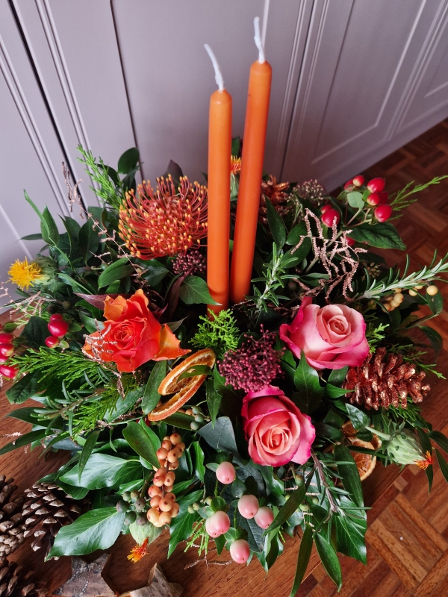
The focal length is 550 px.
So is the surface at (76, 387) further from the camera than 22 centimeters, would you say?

Yep

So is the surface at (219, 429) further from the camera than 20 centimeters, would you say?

Yep

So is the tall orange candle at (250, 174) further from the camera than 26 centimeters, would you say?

Yep

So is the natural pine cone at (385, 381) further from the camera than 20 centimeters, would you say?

Yep

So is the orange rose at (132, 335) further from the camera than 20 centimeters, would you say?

Yep

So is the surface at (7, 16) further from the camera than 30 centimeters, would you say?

Yep

